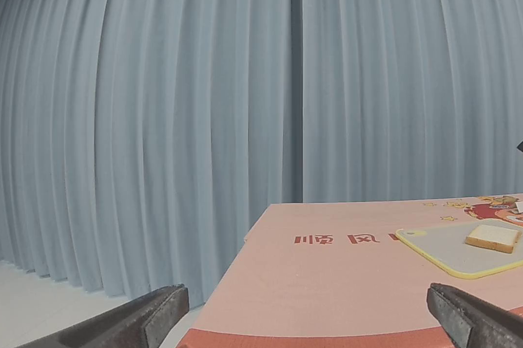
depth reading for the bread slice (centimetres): 31.3
